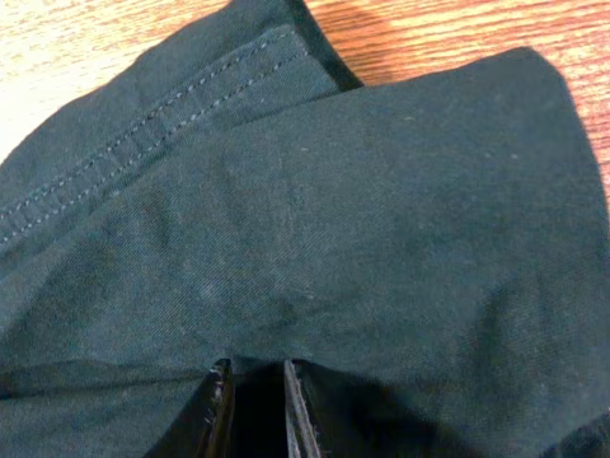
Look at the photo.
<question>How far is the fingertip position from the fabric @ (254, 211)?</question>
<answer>Around 4.7 cm.</answer>
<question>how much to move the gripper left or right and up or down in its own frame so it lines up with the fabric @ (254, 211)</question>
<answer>Left: 0.4 cm, then up: 2.5 cm.</answer>
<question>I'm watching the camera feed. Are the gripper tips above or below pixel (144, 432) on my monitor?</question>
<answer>Above.</answer>
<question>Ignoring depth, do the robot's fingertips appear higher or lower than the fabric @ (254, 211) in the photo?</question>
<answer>Lower.</answer>
